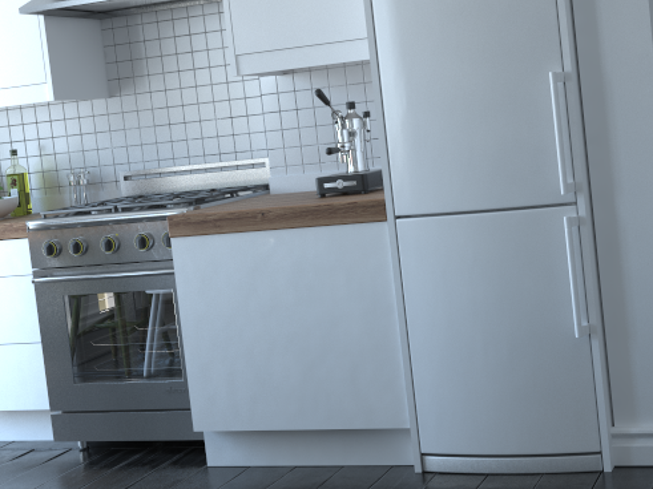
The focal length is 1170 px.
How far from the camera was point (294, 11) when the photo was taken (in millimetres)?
4032

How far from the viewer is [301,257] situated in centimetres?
380

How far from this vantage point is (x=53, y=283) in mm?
4414

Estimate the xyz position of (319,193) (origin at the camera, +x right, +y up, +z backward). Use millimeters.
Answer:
(-21, 177, -4031)

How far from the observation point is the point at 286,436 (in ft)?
13.1

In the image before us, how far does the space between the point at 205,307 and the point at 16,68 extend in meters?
1.41

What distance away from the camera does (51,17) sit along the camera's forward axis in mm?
4648

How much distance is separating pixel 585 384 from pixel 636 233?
0.48 m

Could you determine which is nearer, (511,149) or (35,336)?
(511,149)

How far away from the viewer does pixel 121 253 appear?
428 centimetres

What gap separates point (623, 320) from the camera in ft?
11.4

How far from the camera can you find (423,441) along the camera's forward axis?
12.2ft

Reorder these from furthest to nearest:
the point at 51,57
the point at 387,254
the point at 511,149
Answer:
1. the point at 51,57
2. the point at 387,254
3. the point at 511,149

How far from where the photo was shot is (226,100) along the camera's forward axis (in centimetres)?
477

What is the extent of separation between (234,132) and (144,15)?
627 millimetres

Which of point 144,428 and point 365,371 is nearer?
point 365,371

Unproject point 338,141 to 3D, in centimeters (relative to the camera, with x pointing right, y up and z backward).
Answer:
(4, 36, -404)

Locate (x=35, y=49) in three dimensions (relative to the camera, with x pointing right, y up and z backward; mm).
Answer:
(-1129, 762, -4640)

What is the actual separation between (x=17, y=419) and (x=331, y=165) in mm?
1636

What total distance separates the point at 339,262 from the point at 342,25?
0.83m

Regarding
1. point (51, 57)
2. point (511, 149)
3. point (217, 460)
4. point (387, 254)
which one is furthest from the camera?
point (51, 57)

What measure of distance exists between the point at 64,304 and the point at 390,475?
143 cm

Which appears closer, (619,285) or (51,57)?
(619,285)
